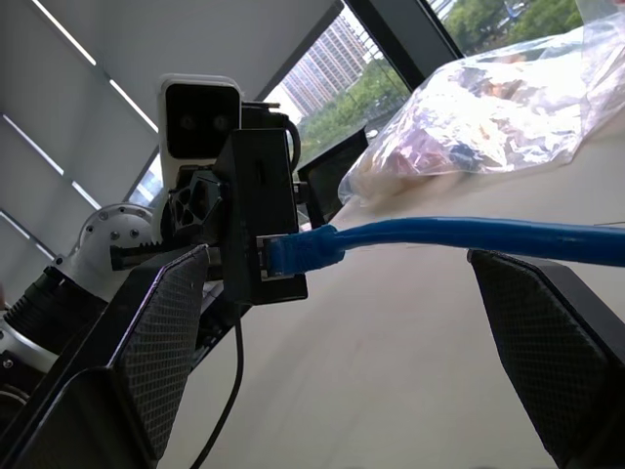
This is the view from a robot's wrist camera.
lens-to-small black box at (256, 216) distance: 14 cm
true distance the small black box at (256, 216) to pixel (98, 224): 15 cm
distance camera to pixel (542, 339): 7 cm
range to pixel (98, 224): 24 cm
est. distance pixel (270, 266) to pixel (167, 277): 5 cm
pixel (624, 326) depth from viewpoint: 6 cm
